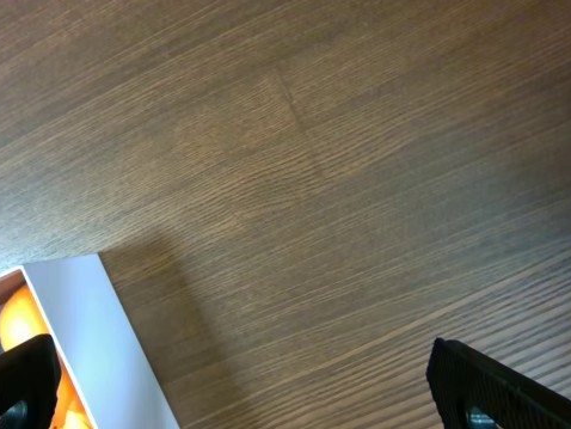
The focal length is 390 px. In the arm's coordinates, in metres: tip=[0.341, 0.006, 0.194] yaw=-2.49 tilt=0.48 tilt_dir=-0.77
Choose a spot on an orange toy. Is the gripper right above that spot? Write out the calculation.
Orange toy: at (22, 325)
Spot straight below the gripper: (274, 270)
Error right in the image ≈ -0.164 m
Error up in the image ≈ -0.033 m
Image right, in the arm's axes = (cos(yaw), sin(yaw)) = (cos(-2.49), sin(-2.49)) = (-0.795, -0.606)
Image up, in the arm's axes = (-sin(yaw), cos(yaw)) = (0.606, -0.795)
Move = error right × image right + error up × image up = -0.164 × (-0.795, -0.606) + (-0.033) × (0.606, -0.795) = (0.110, 0.126) m
New position = tip + move = (0.341, 0.006) + (0.110, 0.126) = (0.451, 0.132) m
Distance to move = √(0.110² + 0.126²) = 0.167 m
Lined up (within 0.02 m)? 0.167 ≥ 0.02, so no
